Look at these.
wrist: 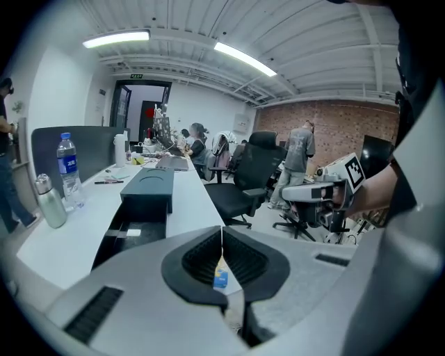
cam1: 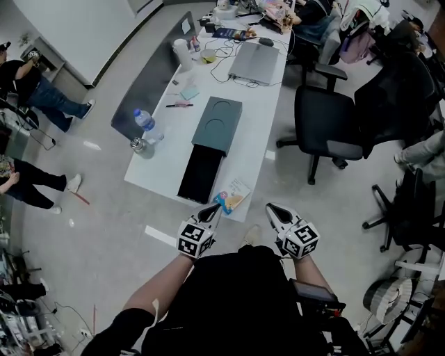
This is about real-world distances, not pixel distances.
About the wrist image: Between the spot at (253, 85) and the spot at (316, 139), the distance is 2.3 m.
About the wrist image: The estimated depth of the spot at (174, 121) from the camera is 3.1 m.
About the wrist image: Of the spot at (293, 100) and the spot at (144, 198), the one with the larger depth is the spot at (293, 100).
